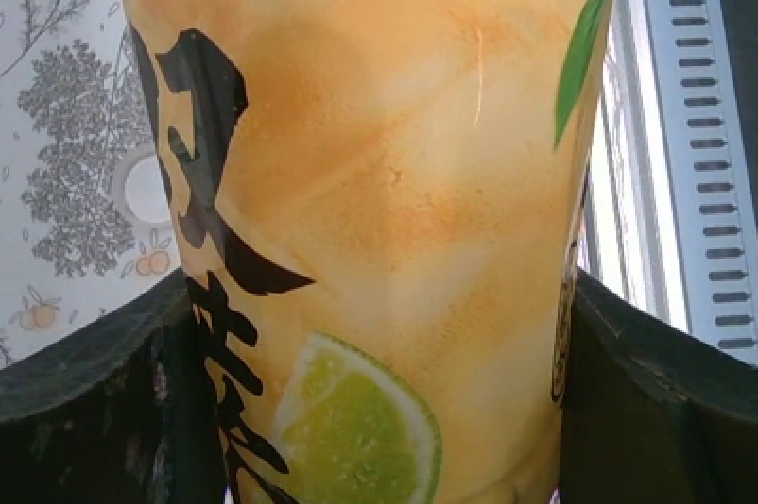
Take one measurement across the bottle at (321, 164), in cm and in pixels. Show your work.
Actual size ≈ 5.0 cm
Edges: (161, 164), (585, 164)
Apparent size = 585 − 161 = 424 px
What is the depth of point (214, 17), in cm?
7.0
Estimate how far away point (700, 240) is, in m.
0.366
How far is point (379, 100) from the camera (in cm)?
6.9
